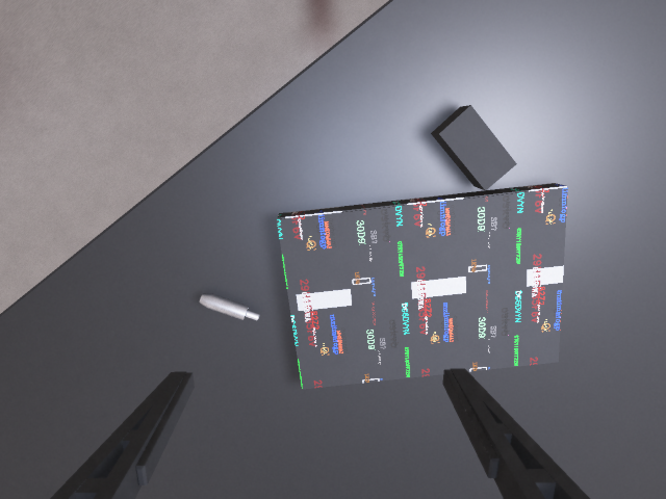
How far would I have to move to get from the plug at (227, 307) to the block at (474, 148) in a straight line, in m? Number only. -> 0.218
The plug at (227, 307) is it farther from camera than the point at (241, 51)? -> No.
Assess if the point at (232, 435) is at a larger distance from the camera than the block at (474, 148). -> Yes.
